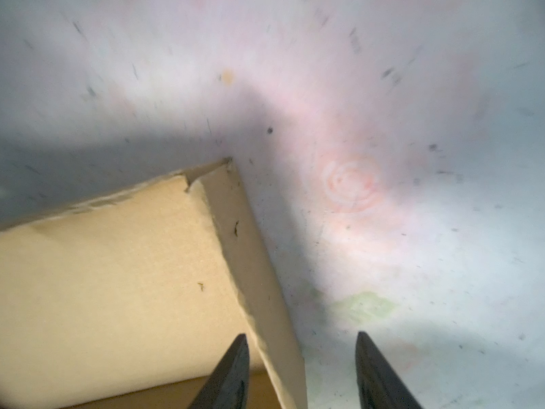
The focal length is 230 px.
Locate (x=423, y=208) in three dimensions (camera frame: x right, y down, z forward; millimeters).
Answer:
(97, 2, 138)

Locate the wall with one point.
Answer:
(249, 248)

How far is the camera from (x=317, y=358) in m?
0.184

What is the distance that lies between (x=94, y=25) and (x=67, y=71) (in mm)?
27

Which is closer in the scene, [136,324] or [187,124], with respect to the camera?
[187,124]

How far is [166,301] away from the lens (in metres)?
0.176

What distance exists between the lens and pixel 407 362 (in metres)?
0.179

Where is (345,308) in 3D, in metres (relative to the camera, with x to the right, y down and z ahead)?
(0.056, 0.074, 0.166)

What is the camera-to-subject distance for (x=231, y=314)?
0.577 ft

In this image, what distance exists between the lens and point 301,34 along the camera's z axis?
0.384ft

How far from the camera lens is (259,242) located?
147 mm

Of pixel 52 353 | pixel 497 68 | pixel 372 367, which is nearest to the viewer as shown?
pixel 372 367

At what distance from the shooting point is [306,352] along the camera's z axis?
183mm

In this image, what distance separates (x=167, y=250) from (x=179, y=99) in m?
0.089

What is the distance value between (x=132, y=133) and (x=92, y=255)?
0.280 ft

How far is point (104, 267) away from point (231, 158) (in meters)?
0.116

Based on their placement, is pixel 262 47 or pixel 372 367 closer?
pixel 372 367

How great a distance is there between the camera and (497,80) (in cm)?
11.3
